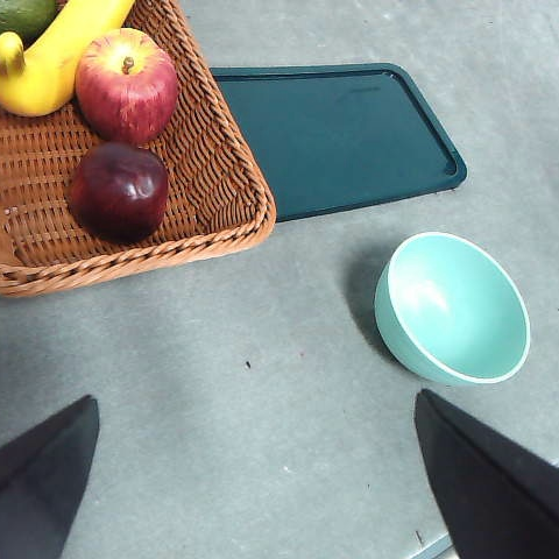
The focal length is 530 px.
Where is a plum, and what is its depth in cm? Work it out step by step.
Pixel: (119, 190)
Edge pixels: (104, 241), (132, 145)
Size in the image = sqrt((132 - 104)^2 + (241 - 145)^2) = 100 px
Actual size: about 6.6 cm
Distance = focal length * actual size / size in the image = 530 * 6.6 / 100 = 35.0 cm
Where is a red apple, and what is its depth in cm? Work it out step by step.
Pixel: (126, 84)
Edge pixels: (90, 125), (161, 49)
Size in the image = sqrt((161 - 90)^2 + (125 - 49)^2) = 104 px
Actual size: about 7.1 cm
Distance = focal length * actual size / size in the image = 530 * 7.1 / 104 = 36.2 cm
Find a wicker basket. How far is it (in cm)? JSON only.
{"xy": [227, 185], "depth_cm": 37.8}
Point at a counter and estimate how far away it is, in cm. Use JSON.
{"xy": [227, 441], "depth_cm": 33.8}
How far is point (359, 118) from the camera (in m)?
0.529
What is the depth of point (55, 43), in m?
0.364
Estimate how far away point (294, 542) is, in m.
0.324
